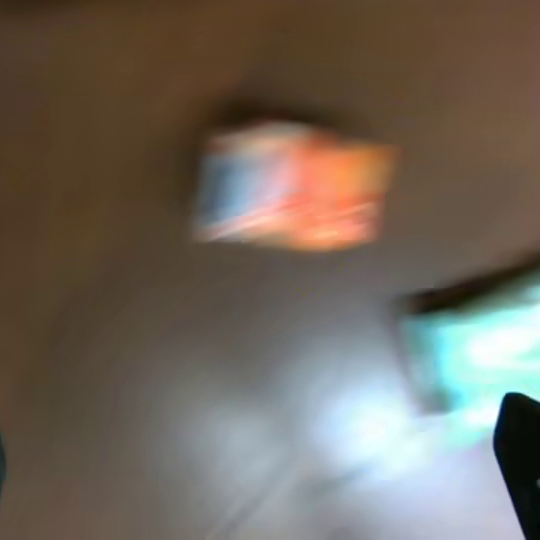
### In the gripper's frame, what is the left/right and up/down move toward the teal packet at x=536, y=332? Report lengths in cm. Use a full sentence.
The gripper should go 17.5 centimetres to the right and 8.2 centimetres down.

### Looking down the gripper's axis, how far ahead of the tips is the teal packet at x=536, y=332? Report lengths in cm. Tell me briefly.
17.3 centimetres ahead.

